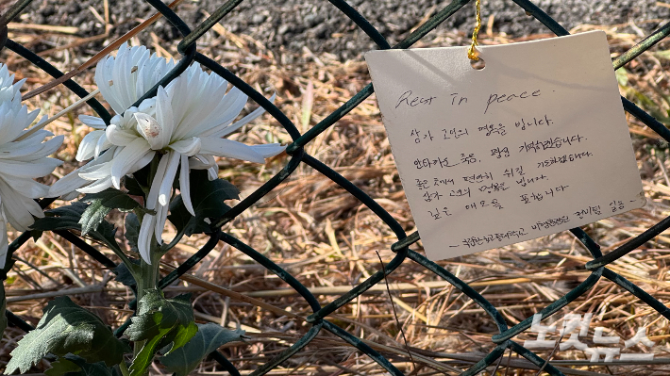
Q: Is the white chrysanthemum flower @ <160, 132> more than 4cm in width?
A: yes
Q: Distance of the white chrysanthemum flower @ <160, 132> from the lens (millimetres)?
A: roughly 402mm
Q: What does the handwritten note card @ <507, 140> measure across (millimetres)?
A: roughly 105mm
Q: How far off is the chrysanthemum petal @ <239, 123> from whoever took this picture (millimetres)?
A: roughly 423mm
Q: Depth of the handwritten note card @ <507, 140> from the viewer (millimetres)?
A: roughly 454mm
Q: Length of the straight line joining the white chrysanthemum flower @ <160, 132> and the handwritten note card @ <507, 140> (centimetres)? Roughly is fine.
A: roughly 15cm
